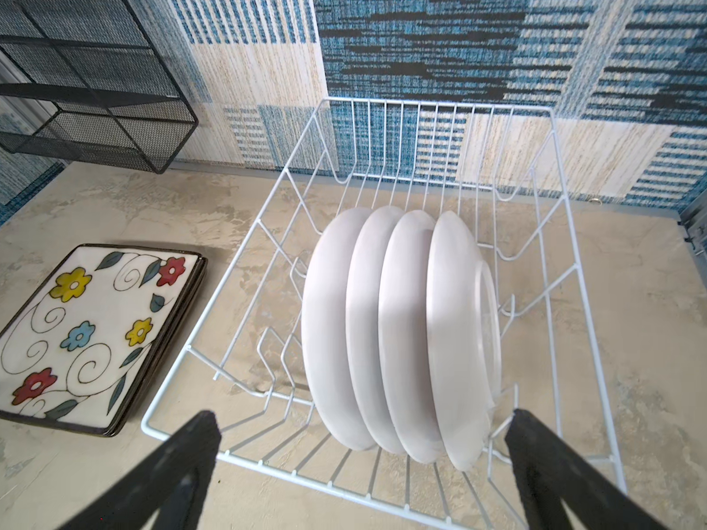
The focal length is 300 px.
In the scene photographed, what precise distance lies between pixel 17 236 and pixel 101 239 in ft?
0.568

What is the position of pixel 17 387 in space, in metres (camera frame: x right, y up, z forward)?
(-0.382, -0.130, 0.354)

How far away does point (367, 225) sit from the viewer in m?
0.224

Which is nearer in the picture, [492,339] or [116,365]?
[492,339]

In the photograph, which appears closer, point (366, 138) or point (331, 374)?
point (331, 374)

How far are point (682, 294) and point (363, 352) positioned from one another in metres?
0.439

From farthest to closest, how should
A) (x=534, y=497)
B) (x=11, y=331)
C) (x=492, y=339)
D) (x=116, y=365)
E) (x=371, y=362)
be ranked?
1. (x=11, y=331)
2. (x=116, y=365)
3. (x=492, y=339)
4. (x=371, y=362)
5. (x=534, y=497)

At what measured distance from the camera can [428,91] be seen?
0.421 metres

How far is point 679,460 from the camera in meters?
0.274

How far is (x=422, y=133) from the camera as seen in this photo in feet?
1.541

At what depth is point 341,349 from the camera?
19.3cm

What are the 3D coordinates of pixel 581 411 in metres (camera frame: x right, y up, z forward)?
(0.239, -0.143, 0.304)

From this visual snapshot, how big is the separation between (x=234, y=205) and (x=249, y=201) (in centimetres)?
2.7

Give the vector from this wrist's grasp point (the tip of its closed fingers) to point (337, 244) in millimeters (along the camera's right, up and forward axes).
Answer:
(-15, 64, 123)

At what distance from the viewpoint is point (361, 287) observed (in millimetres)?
203

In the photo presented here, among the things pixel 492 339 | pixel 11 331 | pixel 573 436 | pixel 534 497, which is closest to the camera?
pixel 534 497

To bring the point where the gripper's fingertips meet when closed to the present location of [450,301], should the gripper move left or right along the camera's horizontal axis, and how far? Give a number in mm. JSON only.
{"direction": "right", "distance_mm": 60}

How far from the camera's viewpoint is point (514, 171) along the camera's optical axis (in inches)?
18.65

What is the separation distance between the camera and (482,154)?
0.467 meters

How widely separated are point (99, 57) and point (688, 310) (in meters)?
0.904

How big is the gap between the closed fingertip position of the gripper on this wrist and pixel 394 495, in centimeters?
25.1

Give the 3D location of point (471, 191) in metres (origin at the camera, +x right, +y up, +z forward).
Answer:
(0.199, 0.116, 0.494)

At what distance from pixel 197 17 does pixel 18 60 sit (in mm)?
380

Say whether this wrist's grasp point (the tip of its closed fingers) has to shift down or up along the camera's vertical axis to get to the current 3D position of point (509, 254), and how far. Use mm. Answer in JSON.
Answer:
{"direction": "up", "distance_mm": 64}

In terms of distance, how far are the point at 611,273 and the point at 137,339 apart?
0.609 meters

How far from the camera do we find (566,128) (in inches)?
15.97

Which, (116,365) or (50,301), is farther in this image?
(50,301)
